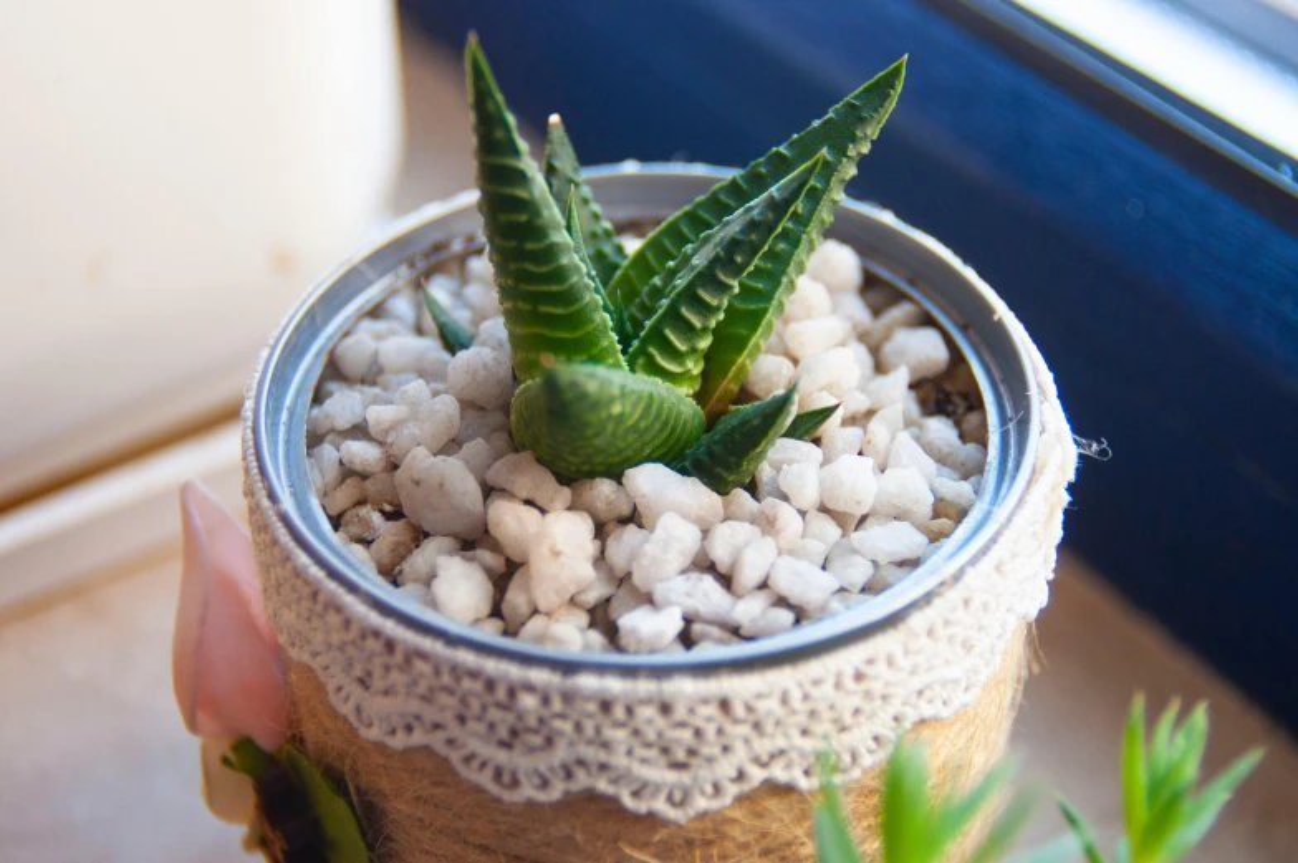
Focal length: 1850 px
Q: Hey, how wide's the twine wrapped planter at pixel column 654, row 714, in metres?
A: Roughly 0.072 m.
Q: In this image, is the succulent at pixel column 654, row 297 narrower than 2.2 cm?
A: No.
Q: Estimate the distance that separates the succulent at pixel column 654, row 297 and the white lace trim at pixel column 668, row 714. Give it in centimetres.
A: Roughly 5.1 cm.
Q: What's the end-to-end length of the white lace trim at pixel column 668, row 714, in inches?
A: Roughly 2.6 in.
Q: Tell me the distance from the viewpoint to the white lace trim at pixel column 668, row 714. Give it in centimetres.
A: Roughly 16.4 cm.
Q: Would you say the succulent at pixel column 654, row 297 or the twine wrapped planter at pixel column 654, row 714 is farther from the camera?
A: The succulent.
